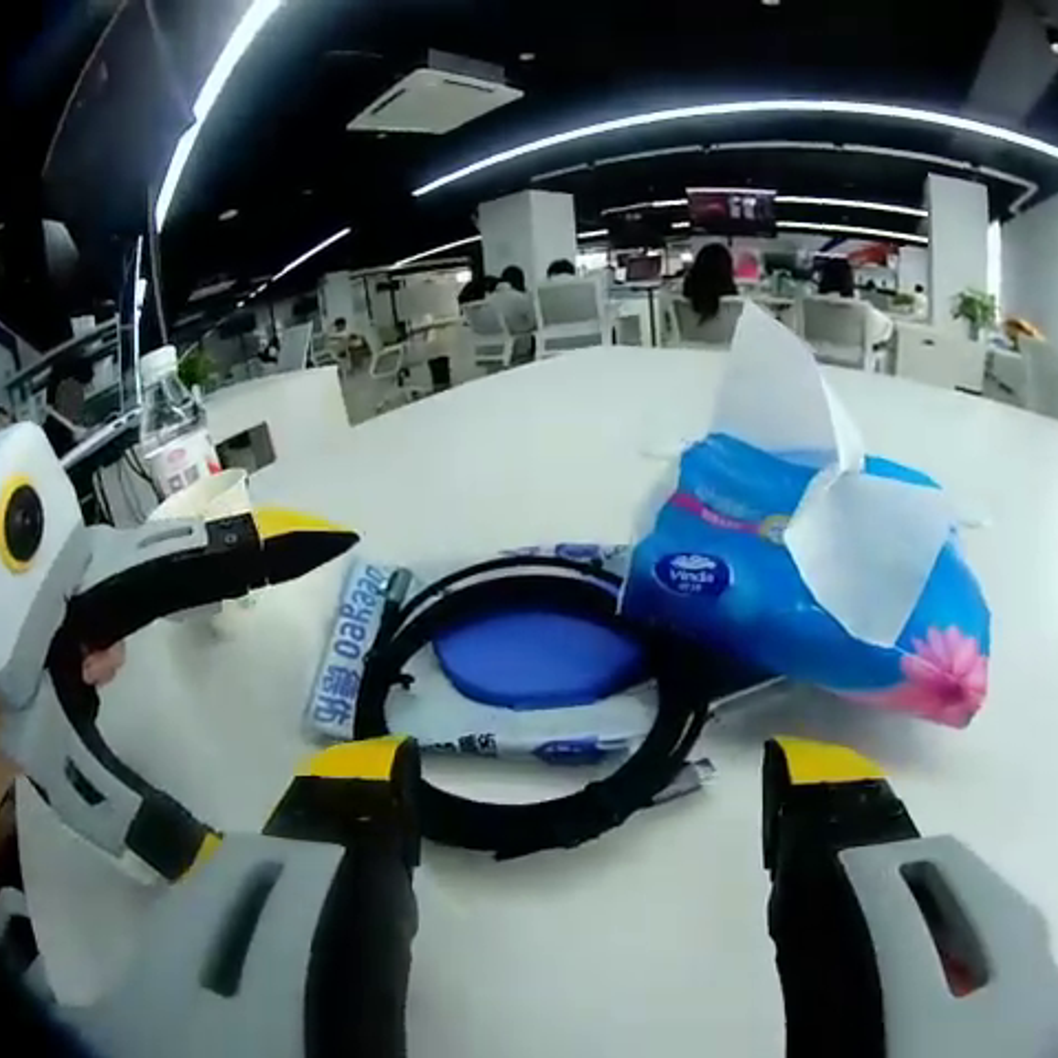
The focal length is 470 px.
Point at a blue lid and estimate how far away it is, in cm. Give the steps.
Location: (523, 660)
Endpoints: (443, 668), (641, 649)
Size in pixels = sqrt((641 - 443)^2 + (668 - 649)^2) = 199 px
Actual size: about 7.9 cm
Distance = focal length * actual size / size in pixels = 470 * 7.9 / 199 = 18.7 cm
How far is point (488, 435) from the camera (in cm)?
49.3
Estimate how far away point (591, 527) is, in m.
0.301
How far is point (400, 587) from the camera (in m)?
0.210
